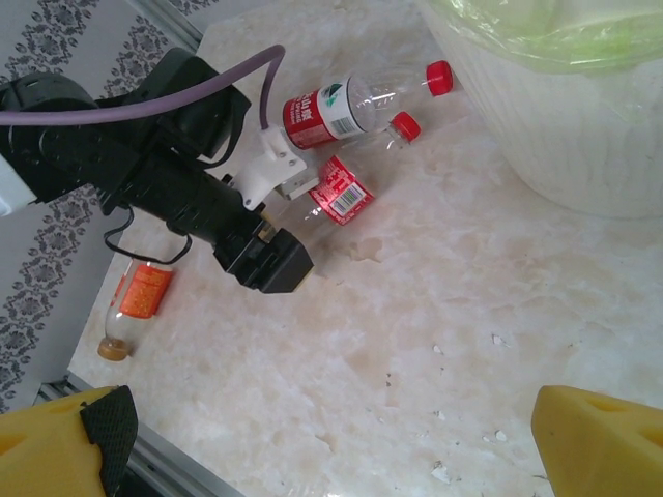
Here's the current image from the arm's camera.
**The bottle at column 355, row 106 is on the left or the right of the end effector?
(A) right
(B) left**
(A)

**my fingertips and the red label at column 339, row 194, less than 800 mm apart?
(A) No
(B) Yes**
(B)

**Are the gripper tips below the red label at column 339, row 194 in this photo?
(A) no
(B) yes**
(B)

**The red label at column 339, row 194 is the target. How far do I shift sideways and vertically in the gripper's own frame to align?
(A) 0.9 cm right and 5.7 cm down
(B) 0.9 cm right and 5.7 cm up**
(A)

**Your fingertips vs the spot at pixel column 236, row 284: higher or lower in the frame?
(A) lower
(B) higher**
(A)

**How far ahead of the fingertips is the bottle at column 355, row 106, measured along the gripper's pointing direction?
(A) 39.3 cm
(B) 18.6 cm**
(A)

